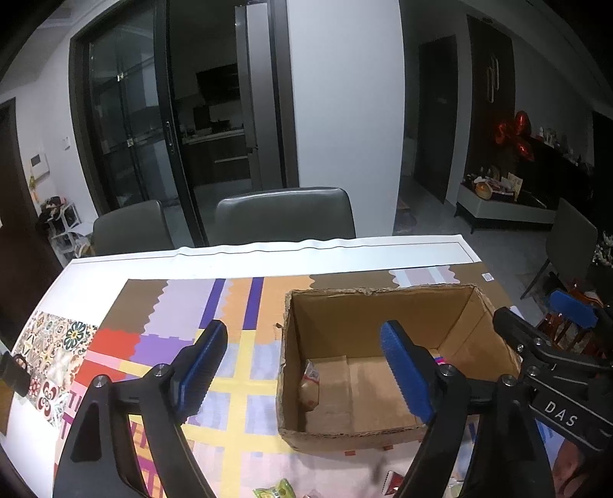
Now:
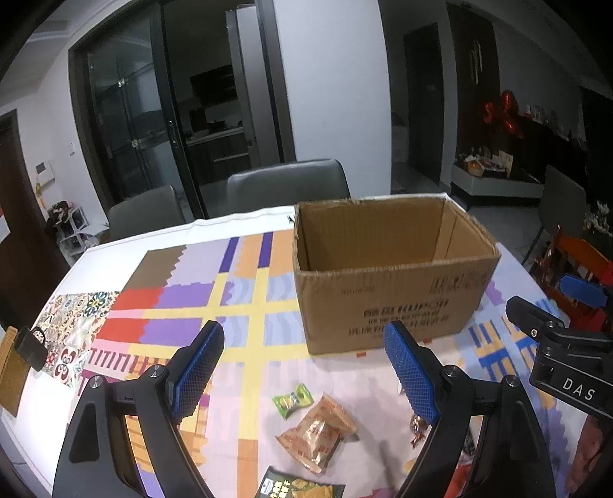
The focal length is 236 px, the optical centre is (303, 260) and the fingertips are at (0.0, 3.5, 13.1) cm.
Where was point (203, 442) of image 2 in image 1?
out of view
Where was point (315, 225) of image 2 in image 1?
[309, 313]
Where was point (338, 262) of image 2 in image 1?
[334, 346]
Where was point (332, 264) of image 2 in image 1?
[327, 348]
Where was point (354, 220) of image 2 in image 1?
[359, 308]
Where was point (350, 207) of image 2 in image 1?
[357, 297]
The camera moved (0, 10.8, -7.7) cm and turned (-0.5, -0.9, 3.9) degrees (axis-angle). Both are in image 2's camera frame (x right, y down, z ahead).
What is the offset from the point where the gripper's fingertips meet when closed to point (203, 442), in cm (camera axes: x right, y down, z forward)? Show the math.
In image 1: out of view, so can't triangulate
Estimated depth ~ 21.0 cm
Right of the camera ~ -12.6 cm
Down from the camera ~ 22.9 cm
Offset = (right, down, depth) - fingertips = (-12.6, 22.9, 21.0) - (0.0, 3.5, 13.1) = (-12.6, 19.4, 7.9) cm
Between the fingers? no
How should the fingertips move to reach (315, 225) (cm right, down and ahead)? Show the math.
In image 1: (309, 313)
Lens distortion: small
With the camera's turn undone = (309, 313) rotated by (0.5, 0.9, -3.9) degrees = (316, 310)
Shift in y = 310 - 225 = 85 px
Pixels from centre = 310 - 260 = 50 px
Depth = (focal length * move down - pixels from centre * move ahead) / shift = (236 * 10.8 - 50 * (-7.7)) / 85 = (2548.8 - (-385)) / 85 = 2933.8 / 85 = 34.5 cm
Right of the camera = (x - centre x) * depth / focal length = (315 - 303) * 34.5 / 236 = 1.8 cm
Down from the camera = (y - centre y) * depth / focal length = (225 - 260) * 34.5 / 236 = -5.1 cm
Offset = (right, down, depth) - fingertips = (1.8, -5.1, 34.5) - (0.0, 3.5, 13.1) = (1.8, -8.6, 21.4) cm
Between the fingers? no
